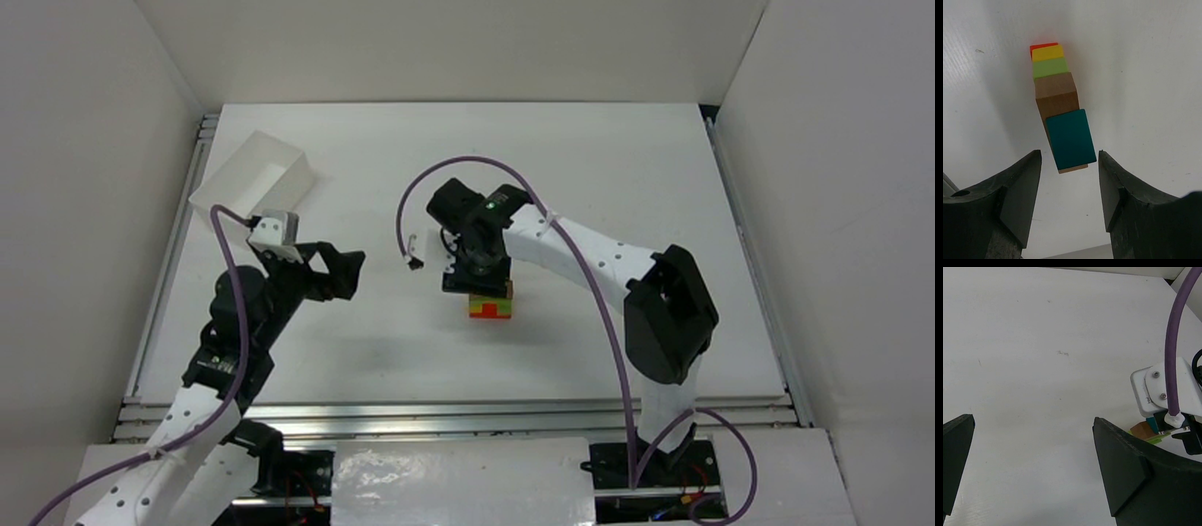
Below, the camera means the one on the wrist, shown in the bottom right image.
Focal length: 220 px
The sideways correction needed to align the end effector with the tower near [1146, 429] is 16 cm to the right.
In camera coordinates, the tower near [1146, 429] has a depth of 32 cm.
